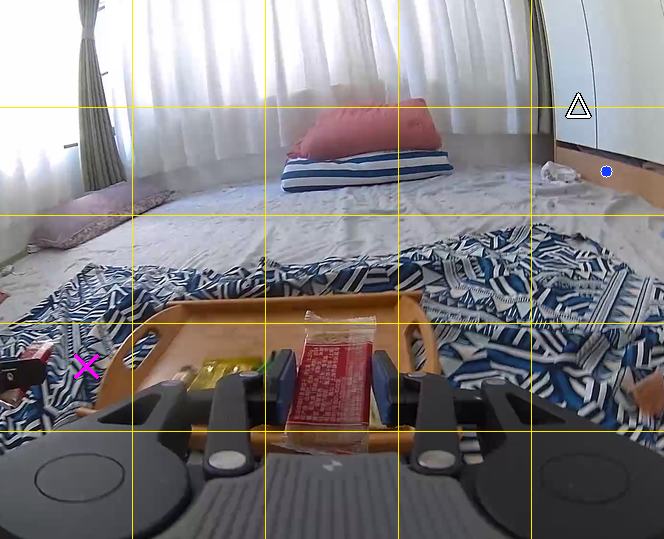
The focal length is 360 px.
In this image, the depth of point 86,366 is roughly 37.7 cm.
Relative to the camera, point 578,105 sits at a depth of 106.9 cm.
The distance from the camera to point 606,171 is 100.1 cm.
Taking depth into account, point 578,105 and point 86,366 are 166.7 cm apart.
